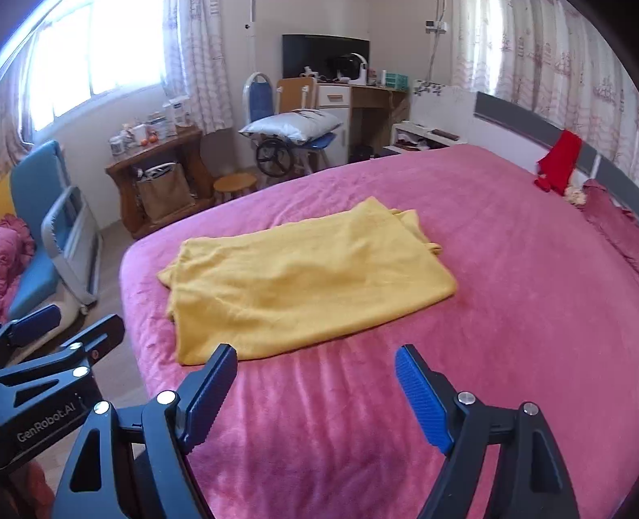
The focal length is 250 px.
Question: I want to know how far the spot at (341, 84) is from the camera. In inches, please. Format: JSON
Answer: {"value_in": 54.9}

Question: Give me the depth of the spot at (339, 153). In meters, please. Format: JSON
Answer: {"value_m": 1.725}

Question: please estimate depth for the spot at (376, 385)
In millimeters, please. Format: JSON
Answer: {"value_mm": 262}

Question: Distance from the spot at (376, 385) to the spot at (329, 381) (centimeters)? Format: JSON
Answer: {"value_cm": 5.6}

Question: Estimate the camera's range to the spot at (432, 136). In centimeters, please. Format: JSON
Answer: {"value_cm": 143.2}

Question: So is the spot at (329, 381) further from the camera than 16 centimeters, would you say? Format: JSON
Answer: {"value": true}

